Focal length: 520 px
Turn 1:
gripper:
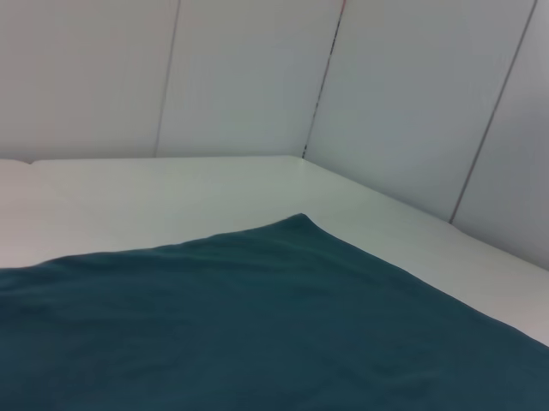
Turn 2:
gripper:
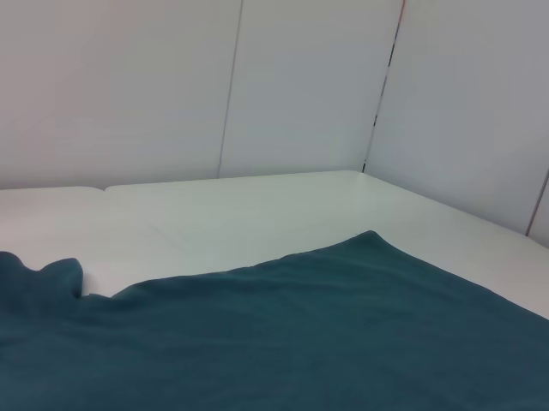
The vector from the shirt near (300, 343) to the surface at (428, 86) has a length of 750 mm.
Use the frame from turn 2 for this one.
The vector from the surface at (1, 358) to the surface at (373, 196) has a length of 750 mm.
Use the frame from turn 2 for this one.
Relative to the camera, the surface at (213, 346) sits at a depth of 427 mm.
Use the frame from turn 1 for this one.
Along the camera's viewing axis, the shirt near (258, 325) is 470 mm out.
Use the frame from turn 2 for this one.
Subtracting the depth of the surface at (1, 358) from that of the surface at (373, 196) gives 638 mm.
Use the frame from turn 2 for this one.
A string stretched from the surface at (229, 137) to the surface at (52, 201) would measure 343 mm.
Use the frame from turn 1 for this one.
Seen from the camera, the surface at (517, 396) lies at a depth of 465 mm.
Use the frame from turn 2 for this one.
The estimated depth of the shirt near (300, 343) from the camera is 454 mm.
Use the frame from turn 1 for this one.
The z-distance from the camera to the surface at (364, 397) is 409 mm.
